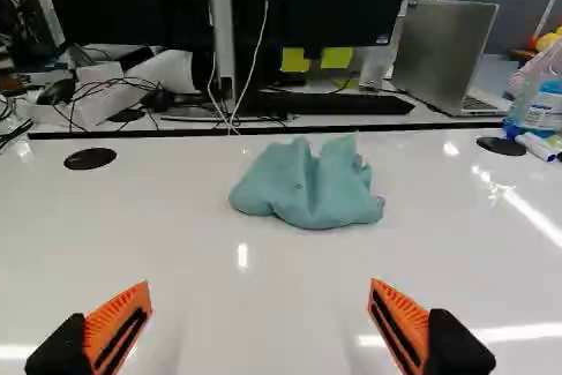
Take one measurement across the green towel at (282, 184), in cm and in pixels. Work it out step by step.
Real size ≈ 21.7 cm
Opposite edges: (234, 187), (372, 180)
Size in the image = √((372 - 234)² + (187 - 180)²) = 138 px
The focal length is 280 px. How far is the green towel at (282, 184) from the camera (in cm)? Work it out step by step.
Depth = focal length × real size / size in the image = 280 × 21.7 / 138 = 44.0 cm
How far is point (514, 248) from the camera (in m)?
0.340
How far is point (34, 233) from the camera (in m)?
0.333
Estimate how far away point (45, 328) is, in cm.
24.1
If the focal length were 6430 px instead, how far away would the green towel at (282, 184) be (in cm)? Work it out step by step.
Depth = focal length × real size / size in the image = 6430 × 21.7 / 138 = 1011.1 cm
